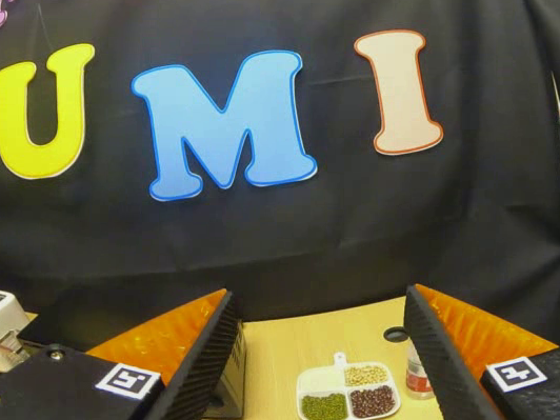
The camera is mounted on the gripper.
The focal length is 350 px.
point column 250, row 202 camera depth:
66 centimeters.
point column 248, row 143 z distance from camera:
63 centimeters.
camera-to-point column 485, row 12 distance:
55 centimeters.
Euclidean point column 160, row 125–point column 52, row 217:
36 centimeters.
depth reading for point column 225, row 82:
60 centimeters.
spatial distance point column 225, row 82 to point column 250, row 202:
27 centimeters.
point column 160, row 125 depth (from camera):
61 centimeters.
